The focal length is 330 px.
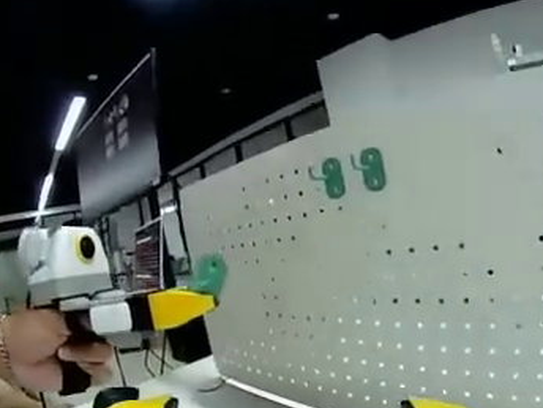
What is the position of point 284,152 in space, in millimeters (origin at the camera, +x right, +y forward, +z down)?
(16, 413, -64)

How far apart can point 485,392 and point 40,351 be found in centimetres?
42.1

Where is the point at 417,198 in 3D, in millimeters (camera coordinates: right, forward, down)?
(137, 295, -8)

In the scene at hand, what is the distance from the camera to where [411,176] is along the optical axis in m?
0.299

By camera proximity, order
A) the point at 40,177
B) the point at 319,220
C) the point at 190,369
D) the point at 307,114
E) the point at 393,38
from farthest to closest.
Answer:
the point at 40,177
the point at 307,114
the point at 393,38
the point at 190,369
the point at 319,220

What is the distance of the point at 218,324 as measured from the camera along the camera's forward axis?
0.563 m

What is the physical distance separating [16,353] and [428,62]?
310.7 centimetres

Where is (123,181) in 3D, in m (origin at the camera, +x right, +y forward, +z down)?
(-0.403, 0.852, -0.071)

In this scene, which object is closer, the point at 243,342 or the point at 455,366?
the point at 455,366

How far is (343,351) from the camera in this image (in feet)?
1.213

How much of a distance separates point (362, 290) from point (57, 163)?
4840 millimetres

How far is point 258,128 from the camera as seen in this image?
4.405 meters

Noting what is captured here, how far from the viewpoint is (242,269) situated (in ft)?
1.625

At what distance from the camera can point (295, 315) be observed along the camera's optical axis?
0.422 meters

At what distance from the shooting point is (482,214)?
25.0cm

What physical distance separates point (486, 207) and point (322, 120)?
3.646 meters

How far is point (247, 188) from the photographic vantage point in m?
0.471

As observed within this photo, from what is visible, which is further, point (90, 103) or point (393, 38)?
point (90, 103)

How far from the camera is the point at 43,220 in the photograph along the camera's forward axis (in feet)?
16.054

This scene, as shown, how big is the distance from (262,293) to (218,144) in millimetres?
4566

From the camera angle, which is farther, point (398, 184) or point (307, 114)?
point (307, 114)

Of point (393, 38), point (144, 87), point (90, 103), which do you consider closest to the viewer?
point (144, 87)

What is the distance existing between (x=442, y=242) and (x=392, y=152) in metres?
0.099
